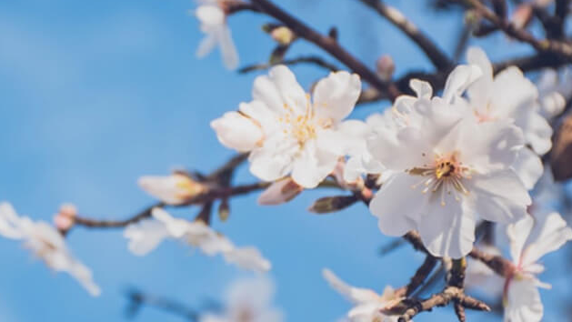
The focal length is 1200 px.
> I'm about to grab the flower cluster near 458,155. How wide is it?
4.7 cm
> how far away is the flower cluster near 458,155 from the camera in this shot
27.6 cm
